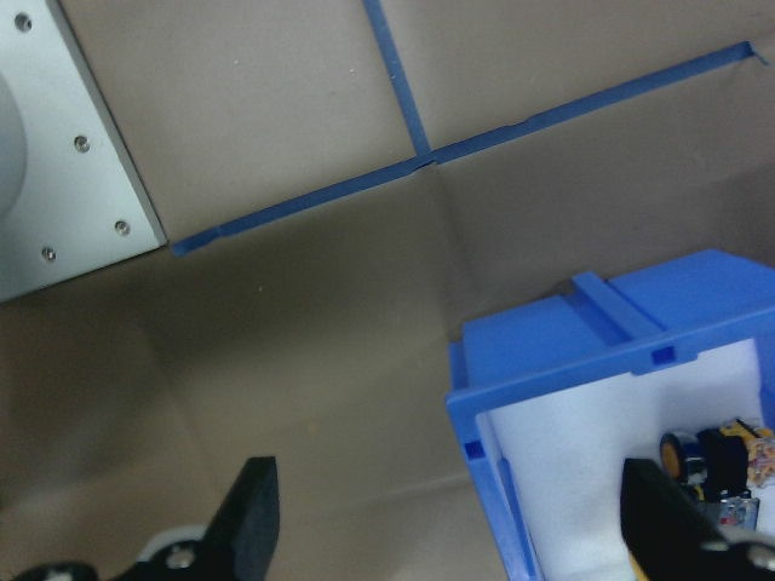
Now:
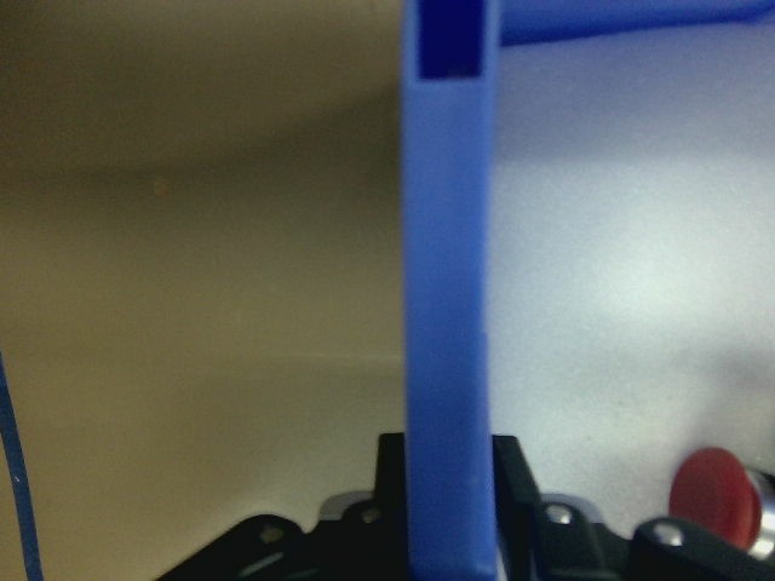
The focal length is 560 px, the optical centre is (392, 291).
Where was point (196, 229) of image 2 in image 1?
[340, 445]
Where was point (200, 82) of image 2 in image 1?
[323, 378]
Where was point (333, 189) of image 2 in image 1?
[405, 407]
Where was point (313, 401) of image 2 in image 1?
[426, 511]
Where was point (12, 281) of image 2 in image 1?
hidden
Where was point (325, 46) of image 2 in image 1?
[381, 346]
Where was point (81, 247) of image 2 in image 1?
[281, 471]
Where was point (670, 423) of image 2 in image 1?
[609, 471]
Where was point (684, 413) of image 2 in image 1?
[614, 464]
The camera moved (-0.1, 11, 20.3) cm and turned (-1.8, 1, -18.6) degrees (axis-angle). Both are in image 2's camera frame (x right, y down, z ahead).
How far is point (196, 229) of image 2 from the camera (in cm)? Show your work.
Match in image 1: (340, 445)
Lens distortion: small
Corrected for the turn = (340, 445) rotated by (1.8, -1, 18.6) degrees = (287, 401)
Parallax in y = 401 - 229 = 172 px
Pixels from centre = 401 - 291 = 110 px
Depth = (focal length · move down - pixels from centre · move ahead) / parallax = (560 · 11 - 110 · 20.3) / 172 = (6160 - 2233) / 172 = 3927 / 172 = 22.8 cm
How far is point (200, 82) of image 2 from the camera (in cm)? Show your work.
Match in image 1: (323, 378)
Lens distortion: small
Corrected for the turn = (323, 378) rotated by (1.8, -1, 18.6) degrees = (292, 333)
Parallax in y = 333 - 82 = 251 px
Pixels from centre = 333 - 291 = 42 px
Depth = (focal length · move down - pixels from centre · move ahead) / parallax = (560 · 11 - 42 · 20.3) / 251 = (6160 - 852.6) / 251 = 5307.4 / 251 = 21.1 cm
